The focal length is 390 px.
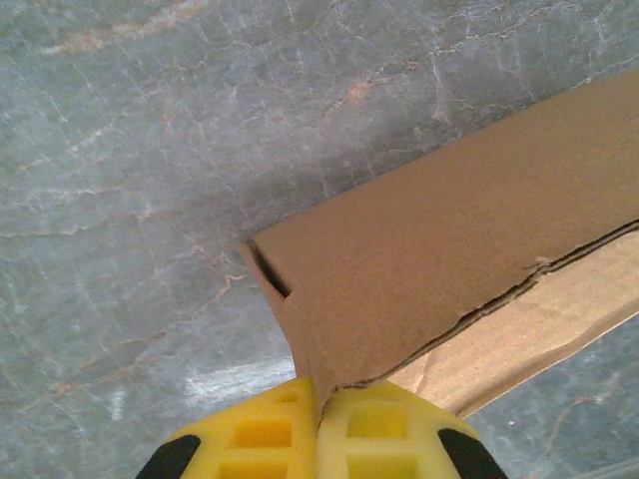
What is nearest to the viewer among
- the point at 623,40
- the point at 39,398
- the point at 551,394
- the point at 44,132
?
the point at 44,132

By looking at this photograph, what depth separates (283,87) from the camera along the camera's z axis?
0.252 m

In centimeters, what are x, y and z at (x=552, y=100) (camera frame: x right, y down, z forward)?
(17.6, -10.3, 28.7)

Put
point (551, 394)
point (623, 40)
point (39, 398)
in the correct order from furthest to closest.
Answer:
point (551, 394), point (623, 40), point (39, 398)

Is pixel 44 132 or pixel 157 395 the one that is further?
pixel 157 395

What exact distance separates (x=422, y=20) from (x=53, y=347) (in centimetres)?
32.3

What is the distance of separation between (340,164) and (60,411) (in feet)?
0.798

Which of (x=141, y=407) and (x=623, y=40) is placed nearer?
(x=141, y=407)

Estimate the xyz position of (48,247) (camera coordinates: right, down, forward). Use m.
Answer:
(-0.159, 0.005, 0.232)

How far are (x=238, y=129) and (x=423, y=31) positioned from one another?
146 millimetres

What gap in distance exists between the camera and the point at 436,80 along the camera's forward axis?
27.8 cm

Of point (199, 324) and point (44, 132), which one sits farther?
point (199, 324)

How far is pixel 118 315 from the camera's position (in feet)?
0.814

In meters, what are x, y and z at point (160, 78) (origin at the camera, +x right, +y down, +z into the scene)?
(-0.092, -0.097, 0.234)

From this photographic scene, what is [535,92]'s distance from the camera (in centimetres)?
29.9

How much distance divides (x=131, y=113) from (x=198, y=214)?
7.1 cm

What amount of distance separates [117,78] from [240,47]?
7.5cm

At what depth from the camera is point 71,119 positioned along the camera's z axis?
0.225 m

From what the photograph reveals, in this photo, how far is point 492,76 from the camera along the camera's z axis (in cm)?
28.8

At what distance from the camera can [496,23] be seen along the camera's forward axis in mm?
283

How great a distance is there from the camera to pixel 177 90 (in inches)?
9.33

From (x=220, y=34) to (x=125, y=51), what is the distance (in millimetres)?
56

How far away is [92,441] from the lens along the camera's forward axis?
0.256m
